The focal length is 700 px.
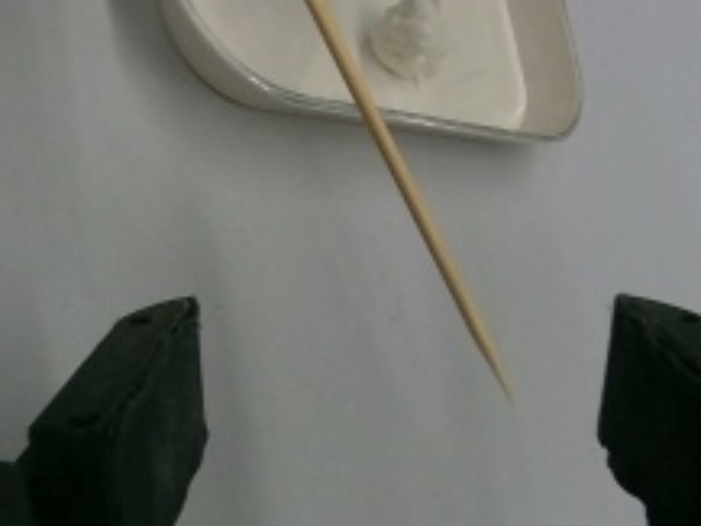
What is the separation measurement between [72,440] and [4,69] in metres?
0.098

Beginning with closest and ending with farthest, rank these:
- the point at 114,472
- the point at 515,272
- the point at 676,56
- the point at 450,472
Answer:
the point at 114,472 → the point at 450,472 → the point at 515,272 → the point at 676,56

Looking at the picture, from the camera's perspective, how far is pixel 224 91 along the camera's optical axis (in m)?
0.161

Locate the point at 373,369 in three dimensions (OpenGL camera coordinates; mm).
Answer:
(6, -27, -173)

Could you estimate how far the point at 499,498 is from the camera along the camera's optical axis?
0.622 ft

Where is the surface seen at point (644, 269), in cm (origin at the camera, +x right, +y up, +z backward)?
(11.4, -0.3, -27.4)

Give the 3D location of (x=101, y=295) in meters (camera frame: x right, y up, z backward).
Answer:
(-0.048, -0.006, -0.135)

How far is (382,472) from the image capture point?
6.56 inches

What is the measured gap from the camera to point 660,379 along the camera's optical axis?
8.1cm

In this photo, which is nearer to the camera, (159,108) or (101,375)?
(101,375)

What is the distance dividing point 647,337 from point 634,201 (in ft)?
0.706

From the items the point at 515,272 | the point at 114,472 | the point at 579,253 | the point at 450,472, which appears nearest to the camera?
the point at 114,472

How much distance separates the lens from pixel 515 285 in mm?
219

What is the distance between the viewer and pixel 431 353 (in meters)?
0.188

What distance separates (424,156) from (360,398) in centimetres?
7.7

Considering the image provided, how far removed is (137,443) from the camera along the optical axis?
69 mm

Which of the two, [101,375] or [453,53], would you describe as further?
[453,53]

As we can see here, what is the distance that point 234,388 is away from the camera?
14.7 centimetres

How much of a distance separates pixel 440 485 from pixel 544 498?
0.043 meters

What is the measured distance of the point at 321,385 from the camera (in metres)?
0.162

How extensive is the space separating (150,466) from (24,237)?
0.073 meters

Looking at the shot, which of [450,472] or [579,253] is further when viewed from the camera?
[579,253]

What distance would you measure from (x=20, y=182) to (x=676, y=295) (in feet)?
0.818
